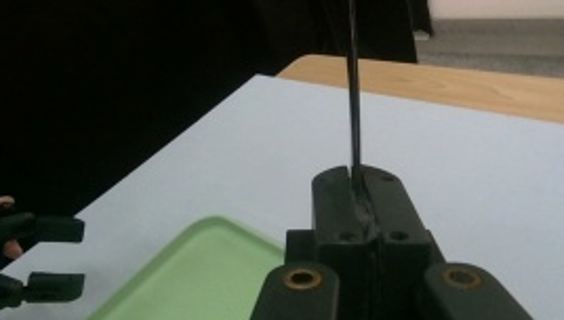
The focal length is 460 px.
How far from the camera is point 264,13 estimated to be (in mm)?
1554

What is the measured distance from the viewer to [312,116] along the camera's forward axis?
562 millimetres

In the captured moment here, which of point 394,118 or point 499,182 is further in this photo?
point 394,118

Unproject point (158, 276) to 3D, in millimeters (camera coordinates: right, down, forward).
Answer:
(-116, 111, 437)

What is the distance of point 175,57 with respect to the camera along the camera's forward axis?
1380 millimetres

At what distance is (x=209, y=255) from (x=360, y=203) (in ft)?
1.157

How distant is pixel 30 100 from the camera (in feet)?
3.753

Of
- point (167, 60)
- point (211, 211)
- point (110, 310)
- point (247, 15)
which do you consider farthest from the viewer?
point (247, 15)

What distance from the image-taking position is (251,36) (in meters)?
1.561

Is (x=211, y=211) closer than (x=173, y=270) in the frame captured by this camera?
No

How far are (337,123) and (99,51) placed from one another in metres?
0.910

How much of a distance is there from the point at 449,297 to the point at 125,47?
132.7cm

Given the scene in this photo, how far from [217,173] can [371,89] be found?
0.230 m

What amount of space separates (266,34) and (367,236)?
156.5 centimetres

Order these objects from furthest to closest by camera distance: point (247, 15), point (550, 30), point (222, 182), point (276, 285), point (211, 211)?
1. point (550, 30)
2. point (247, 15)
3. point (222, 182)
4. point (211, 211)
5. point (276, 285)

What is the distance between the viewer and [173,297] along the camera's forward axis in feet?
1.342

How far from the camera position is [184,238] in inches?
18.00

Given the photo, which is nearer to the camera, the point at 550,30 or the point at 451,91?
the point at 451,91

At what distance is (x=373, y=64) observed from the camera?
0.653 m

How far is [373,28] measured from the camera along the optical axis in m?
1.502

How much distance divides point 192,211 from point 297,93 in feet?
0.721

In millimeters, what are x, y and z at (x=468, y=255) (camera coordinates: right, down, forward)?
(138, 71, 326)

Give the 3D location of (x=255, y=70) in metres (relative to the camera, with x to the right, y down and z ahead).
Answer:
(-0.088, -0.308, 1.610)
